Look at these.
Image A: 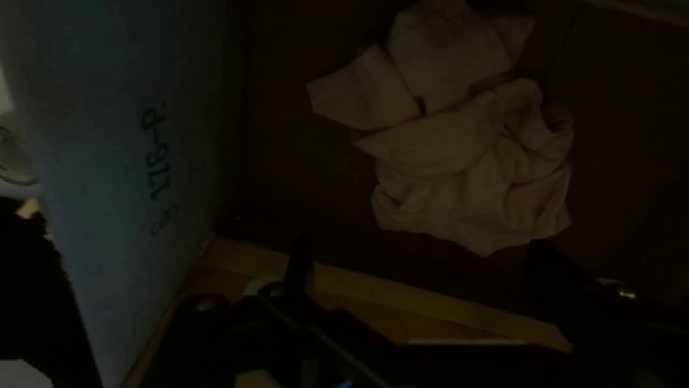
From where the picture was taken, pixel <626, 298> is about 11.5 centimeters away.
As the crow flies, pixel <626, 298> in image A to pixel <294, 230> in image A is 36.0 centimeters.
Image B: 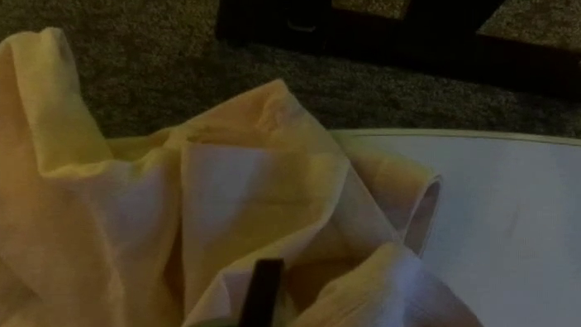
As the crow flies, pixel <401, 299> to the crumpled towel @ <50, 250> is 13.9 centimeters.
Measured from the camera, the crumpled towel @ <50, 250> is 24.6 centimeters away.
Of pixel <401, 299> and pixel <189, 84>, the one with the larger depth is pixel <189, 84>.
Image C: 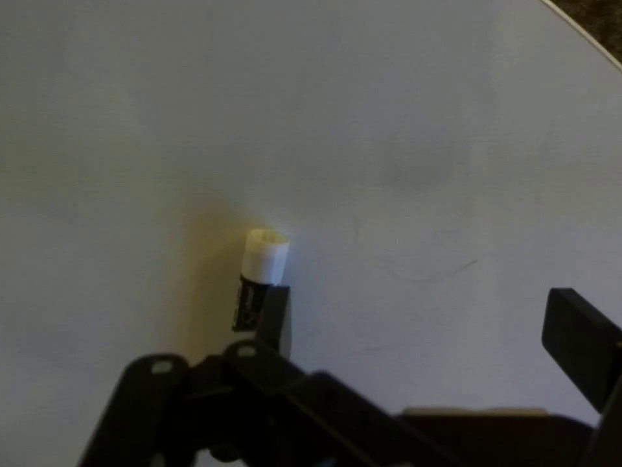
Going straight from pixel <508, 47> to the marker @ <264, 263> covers 13.7 centimeters.
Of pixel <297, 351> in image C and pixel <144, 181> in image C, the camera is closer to pixel <144, 181> in image C.
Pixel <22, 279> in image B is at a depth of 25.2 centimeters.
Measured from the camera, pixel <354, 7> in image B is 97.8 centimeters away.
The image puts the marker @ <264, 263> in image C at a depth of 20.7 centimeters.
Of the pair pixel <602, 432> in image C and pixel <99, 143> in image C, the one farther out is pixel <99, 143> in image C.
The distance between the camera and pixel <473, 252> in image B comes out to 25.2 centimeters.
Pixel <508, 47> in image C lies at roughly 19.6 centimeters from the camera.
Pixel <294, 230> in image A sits 44.7 centimeters from the camera.
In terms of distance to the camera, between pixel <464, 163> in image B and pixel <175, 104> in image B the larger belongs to pixel <175, 104> in image B.
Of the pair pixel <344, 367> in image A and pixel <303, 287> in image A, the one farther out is pixel <303, 287> in image A.
